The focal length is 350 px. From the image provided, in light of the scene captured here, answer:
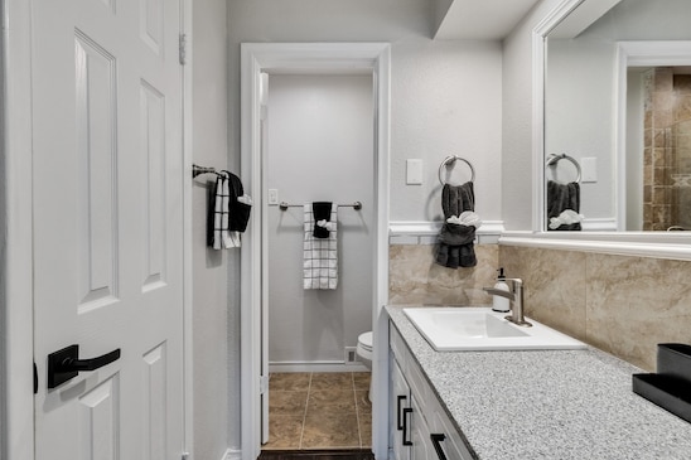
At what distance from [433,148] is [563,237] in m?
0.74

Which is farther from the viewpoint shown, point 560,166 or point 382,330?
point 382,330

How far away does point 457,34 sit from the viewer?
70.4 inches

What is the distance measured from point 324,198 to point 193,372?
68.9 inches

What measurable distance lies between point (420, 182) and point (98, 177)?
1.43 meters

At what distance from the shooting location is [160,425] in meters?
1.09

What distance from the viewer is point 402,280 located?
1.84 metres

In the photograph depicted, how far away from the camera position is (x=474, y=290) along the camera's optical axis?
186 cm

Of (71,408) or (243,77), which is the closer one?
(71,408)

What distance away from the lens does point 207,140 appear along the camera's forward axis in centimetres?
150

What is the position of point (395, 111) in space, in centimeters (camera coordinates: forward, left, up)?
(183, -25, 61)

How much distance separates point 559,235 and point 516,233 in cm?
31

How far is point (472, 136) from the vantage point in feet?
6.10

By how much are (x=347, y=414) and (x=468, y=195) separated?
155cm

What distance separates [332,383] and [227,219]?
177cm

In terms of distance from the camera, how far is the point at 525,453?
64 centimetres

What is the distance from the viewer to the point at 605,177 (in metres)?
1.19

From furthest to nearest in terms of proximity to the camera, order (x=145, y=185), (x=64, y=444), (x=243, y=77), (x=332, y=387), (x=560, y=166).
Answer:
1. (x=332, y=387)
2. (x=243, y=77)
3. (x=560, y=166)
4. (x=145, y=185)
5. (x=64, y=444)

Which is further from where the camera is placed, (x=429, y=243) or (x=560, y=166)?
(x=429, y=243)

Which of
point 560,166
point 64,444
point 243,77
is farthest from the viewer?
point 243,77

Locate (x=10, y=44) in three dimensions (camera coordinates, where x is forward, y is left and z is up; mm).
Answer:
(532, 533, 295)

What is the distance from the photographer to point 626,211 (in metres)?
1.11

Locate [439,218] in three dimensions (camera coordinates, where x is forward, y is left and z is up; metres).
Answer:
(1.86, -0.48, 0.06)
